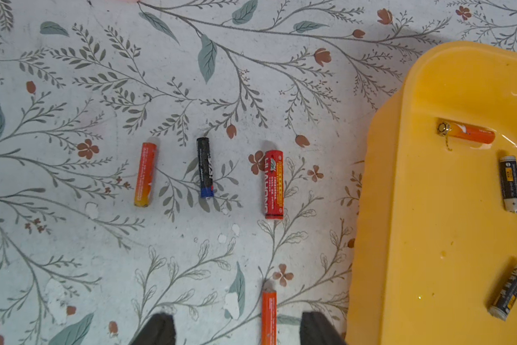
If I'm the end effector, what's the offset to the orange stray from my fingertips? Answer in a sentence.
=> I can touch the orange stray with my fingertips by moving 1.6 centimeters right, 8.7 centimeters down and 6.0 centimeters forward.
